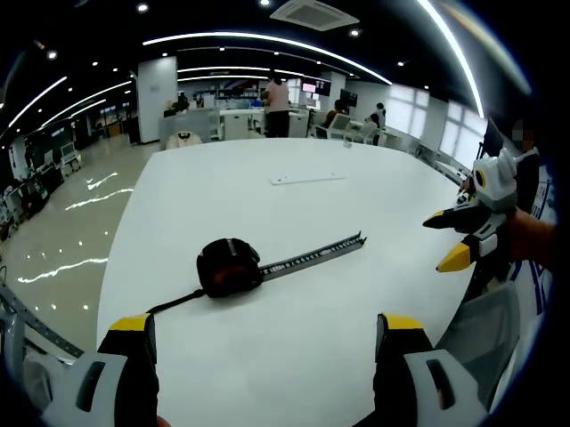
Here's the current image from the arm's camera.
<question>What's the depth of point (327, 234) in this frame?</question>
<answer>39.8 centimeters.</answer>
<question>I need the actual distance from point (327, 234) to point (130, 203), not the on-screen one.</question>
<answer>54.8 centimeters.</answer>
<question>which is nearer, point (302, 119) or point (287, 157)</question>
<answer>Point (287, 157).</answer>
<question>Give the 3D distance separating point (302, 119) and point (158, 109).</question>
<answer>403.8 centimeters.</answer>
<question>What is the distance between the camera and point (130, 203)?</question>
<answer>44.9 centimeters.</answer>
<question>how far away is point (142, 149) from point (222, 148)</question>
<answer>450.4 centimeters.</answer>
